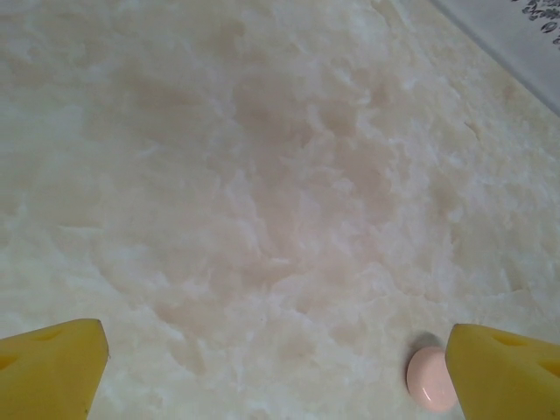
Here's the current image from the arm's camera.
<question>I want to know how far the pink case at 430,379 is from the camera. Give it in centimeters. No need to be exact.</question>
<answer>26 centimetres</answer>
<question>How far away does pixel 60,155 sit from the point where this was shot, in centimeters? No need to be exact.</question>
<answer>20 centimetres</answer>
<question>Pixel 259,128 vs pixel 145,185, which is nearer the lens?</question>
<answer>pixel 145,185</answer>
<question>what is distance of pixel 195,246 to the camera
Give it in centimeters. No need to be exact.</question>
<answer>23 centimetres</answer>
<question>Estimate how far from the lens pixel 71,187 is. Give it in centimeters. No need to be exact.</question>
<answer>20 centimetres</answer>
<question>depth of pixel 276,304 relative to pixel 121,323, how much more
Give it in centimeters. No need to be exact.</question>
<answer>4 centimetres</answer>
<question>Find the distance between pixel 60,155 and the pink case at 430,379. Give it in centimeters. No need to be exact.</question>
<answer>30 centimetres</answer>
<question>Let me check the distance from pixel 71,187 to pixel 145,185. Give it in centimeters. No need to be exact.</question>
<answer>4 centimetres</answer>
